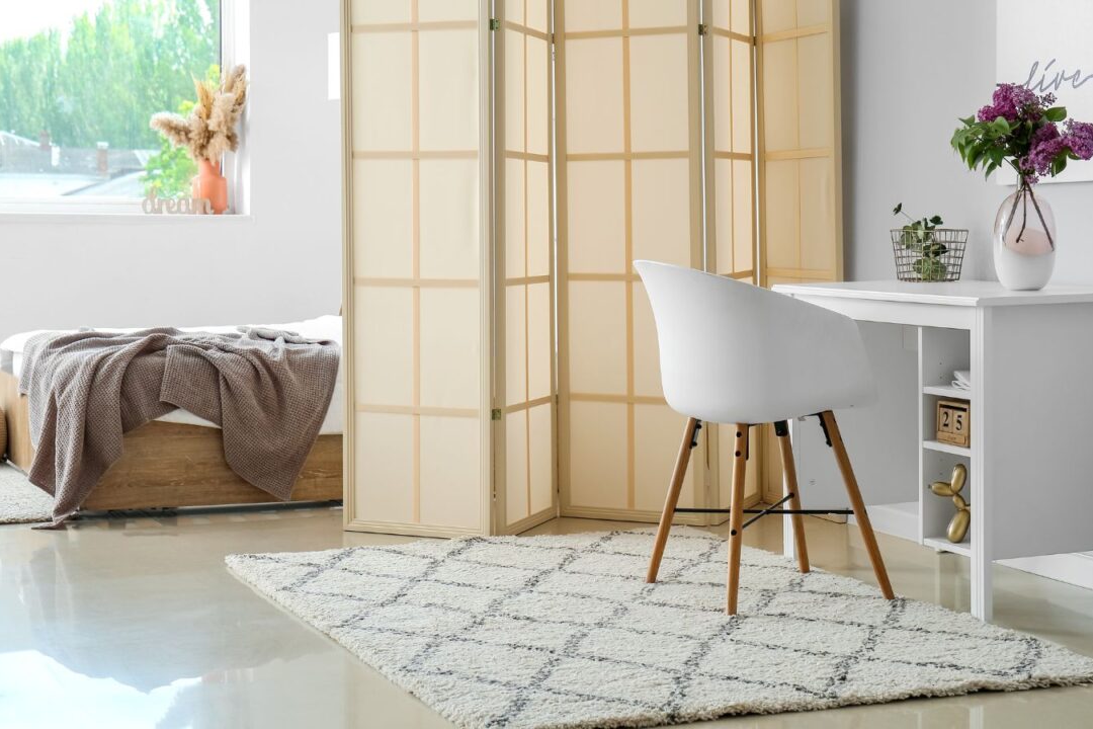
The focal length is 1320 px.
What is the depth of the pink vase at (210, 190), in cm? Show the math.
Opposite edges: (210, 161), (211, 213)
Physical size ≈ 26.3 cm
Size in pixels = √((211 − 210)² + (213 − 161)²) = 52 px
Depth = focal length × physical size ÷ size in pixels = 1320 × 26.3 ÷ 52 = 667.6 cm
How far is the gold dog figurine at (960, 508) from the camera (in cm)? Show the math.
Opposite edges: (955, 464), (960, 543)
Physical size ≈ 18.9 cm
Size in pixels = √((960 − 955)² + (543 − 464)²) = 79 px
Depth = focal length × physical size ÷ size in pixels = 1320 × 18.9 ÷ 79 = 315.8 cm
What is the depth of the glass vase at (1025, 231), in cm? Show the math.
Opposite edges: (1025, 183), (1025, 291)
Physical size ≈ 25.0 cm
Size in pixels = 291 − 183 = 108 px
Depth = focal length × physical size ÷ size in pixels = 1320 × 25.0 ÷ 108 = 305.6 cm
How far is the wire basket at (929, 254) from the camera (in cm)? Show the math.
Opposite edges: (892, 250), (965, 250)
Physical size ≈ 19.5 cm
Size in pixels = 965 − 892 = 73 px
Depth = focal length × physical size ÷ size in pixels = 1320 × 19.5 ÷ 73 = 352.6 cm
